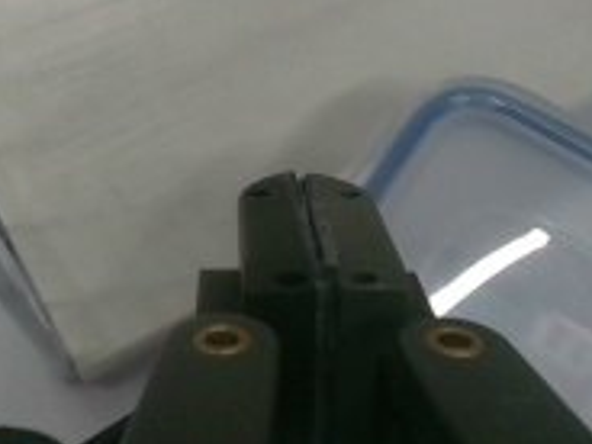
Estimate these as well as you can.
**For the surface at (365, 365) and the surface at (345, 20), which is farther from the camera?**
The surface at (345, 20)

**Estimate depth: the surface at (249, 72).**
212 millimeters

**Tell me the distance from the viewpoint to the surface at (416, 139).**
212 millimeters

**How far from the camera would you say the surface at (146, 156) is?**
196 millimeters

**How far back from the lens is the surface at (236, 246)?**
189 millimeters

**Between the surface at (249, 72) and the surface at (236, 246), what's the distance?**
56 millimeters

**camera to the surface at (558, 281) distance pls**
206 millimeters

